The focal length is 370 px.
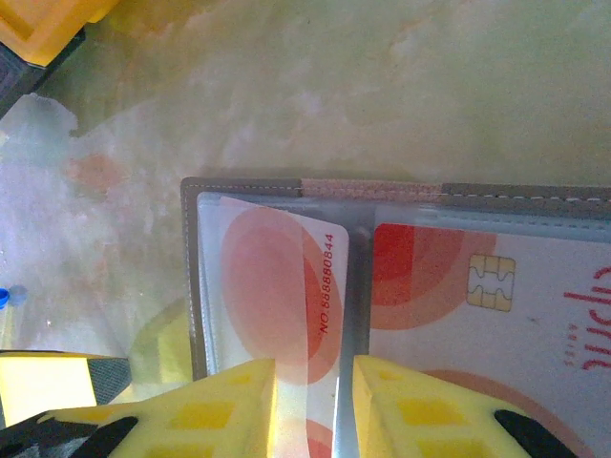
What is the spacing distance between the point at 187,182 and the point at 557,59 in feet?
0.431

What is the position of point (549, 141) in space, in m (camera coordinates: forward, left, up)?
(0.076, -0.050, 0.018)

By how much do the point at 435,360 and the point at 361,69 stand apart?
0.077 m

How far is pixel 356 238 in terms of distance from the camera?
0.097 m

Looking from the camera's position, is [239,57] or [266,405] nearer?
[266,405]

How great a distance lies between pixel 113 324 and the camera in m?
0.217

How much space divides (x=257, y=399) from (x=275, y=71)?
98 mm

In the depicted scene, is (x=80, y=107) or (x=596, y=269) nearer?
(x=596, y=269)

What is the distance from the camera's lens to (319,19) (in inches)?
4.27

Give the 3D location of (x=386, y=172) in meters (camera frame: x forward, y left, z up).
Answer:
(0.099, -0.021, 0.015)

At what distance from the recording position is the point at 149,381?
0.640 feet

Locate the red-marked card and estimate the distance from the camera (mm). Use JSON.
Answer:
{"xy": [278, 286], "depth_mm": 114}

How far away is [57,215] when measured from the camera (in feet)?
0.851

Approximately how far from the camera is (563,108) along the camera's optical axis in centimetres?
7.4

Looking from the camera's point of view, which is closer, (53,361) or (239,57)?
(239,57)

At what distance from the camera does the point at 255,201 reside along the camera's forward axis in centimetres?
12.0

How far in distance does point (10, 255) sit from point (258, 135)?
0.348 meters

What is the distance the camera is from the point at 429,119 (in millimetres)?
91
